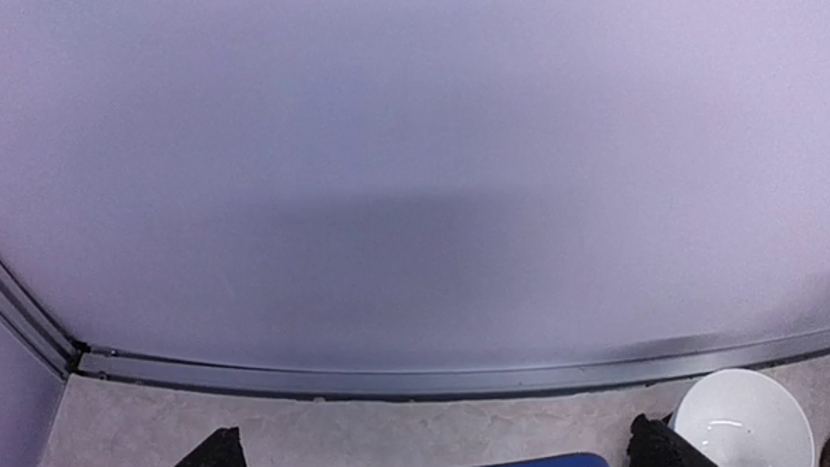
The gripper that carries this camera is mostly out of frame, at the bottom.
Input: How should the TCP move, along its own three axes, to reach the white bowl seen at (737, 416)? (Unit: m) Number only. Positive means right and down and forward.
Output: (+0.229, +0.188, +0.143)
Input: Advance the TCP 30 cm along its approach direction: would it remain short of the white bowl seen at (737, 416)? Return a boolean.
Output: False
